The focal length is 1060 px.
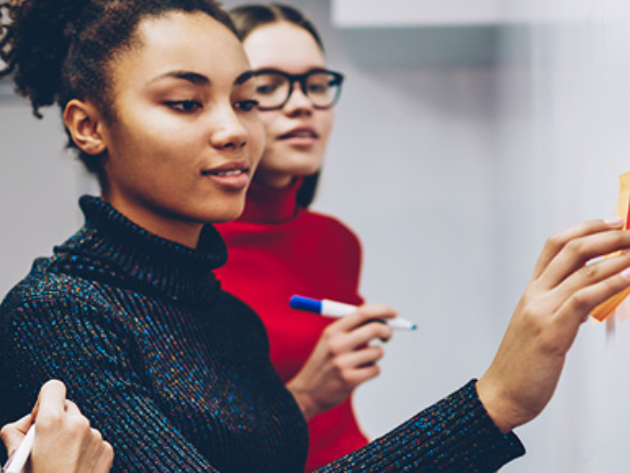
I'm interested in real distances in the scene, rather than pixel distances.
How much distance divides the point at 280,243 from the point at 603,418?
0.59 metres

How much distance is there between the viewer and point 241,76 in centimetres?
104

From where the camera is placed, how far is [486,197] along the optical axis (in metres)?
2.63

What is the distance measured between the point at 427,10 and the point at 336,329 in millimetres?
1148

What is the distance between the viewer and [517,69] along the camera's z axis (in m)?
1.99

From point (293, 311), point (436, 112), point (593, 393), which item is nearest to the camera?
point (593, 393)

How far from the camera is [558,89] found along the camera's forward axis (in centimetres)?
145

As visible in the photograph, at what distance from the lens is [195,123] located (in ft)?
3.27

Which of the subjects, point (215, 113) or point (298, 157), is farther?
point (298, 157)

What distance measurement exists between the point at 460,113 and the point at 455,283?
1.42ft

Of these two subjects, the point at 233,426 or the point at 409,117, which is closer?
the point at 233,426

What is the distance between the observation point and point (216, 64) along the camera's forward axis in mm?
1012

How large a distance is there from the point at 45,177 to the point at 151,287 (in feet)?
6.56

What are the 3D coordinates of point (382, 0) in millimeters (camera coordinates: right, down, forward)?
(150, -525, 2355)

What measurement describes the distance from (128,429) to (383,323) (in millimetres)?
619

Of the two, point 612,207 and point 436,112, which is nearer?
point 612,207

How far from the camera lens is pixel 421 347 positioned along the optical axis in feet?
8.72

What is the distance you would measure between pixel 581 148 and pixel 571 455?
1.38ft

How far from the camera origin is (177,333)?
0.97 meters

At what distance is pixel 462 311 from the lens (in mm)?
2656

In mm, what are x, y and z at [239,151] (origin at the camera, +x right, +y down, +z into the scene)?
(-72, -82, 1023)

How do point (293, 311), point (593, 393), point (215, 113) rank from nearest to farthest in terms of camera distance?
point (215, 113) < point (593, 393) < point (293, 311)

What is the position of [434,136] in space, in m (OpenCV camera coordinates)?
(0.30, -0.25, 2.68)
